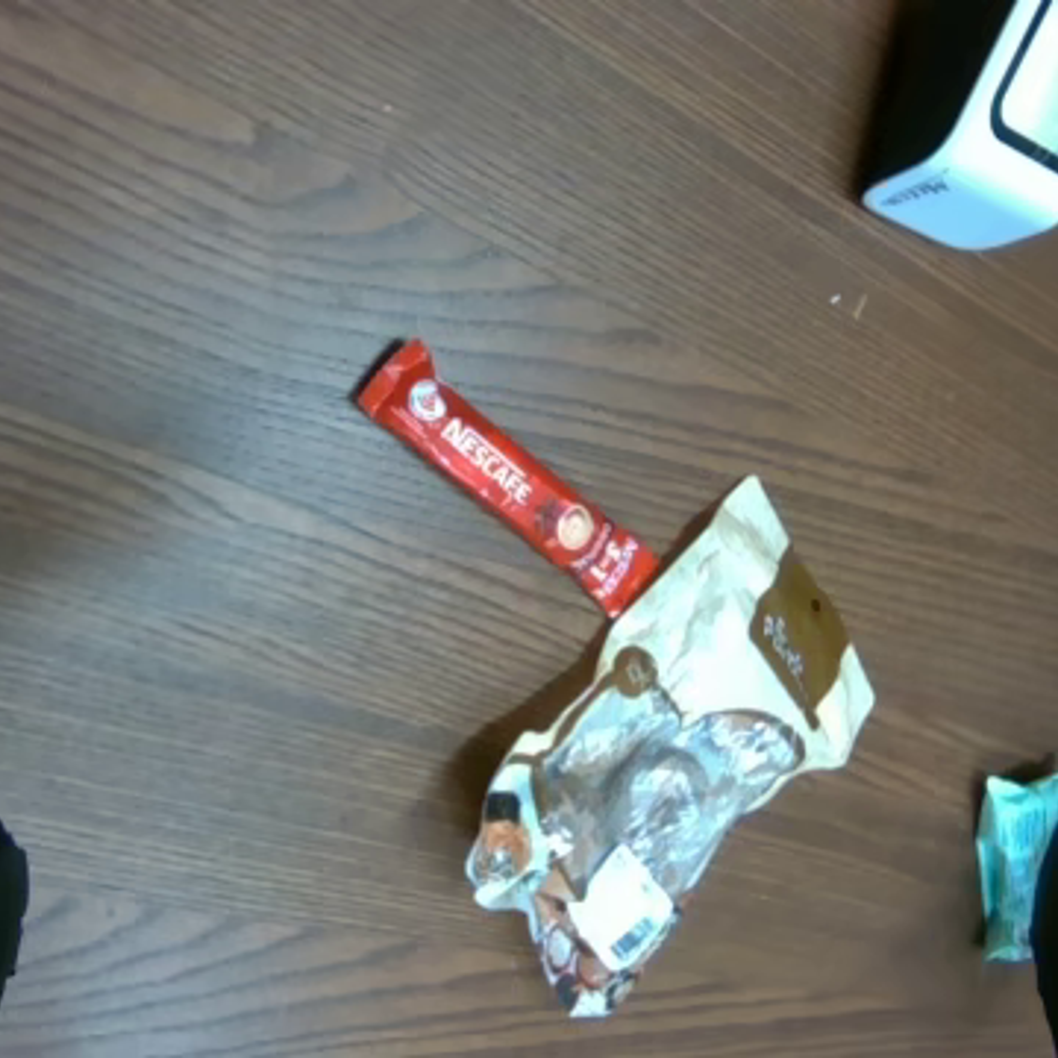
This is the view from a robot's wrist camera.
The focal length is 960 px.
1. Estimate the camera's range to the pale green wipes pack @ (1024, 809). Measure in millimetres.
559 millimetres
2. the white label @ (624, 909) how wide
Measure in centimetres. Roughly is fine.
4 centimetres
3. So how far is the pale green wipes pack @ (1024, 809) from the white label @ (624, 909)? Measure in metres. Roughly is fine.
0.29 metres
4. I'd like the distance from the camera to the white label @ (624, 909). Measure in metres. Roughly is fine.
0.42 metres
